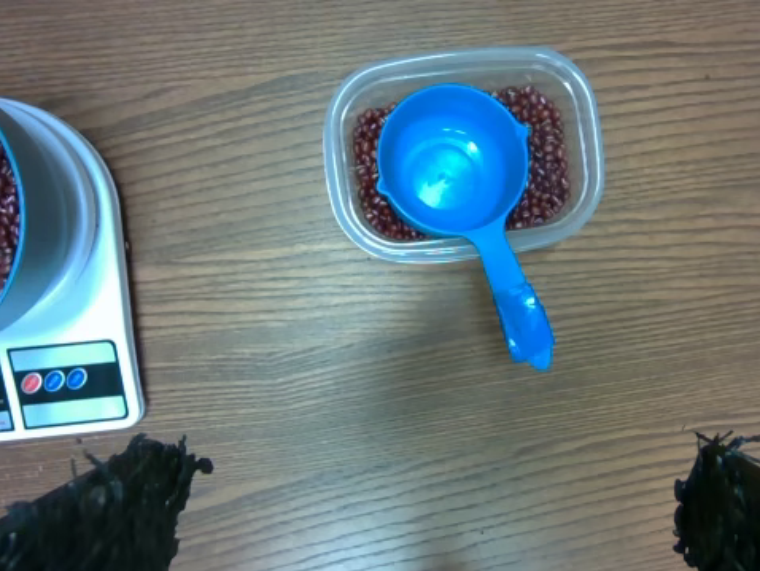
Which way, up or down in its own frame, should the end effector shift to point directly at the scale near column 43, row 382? down
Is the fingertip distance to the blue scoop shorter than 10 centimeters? no
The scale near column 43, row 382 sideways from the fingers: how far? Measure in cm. left by 26.2
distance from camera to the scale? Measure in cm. 33.6
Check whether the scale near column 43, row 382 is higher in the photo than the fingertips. yes
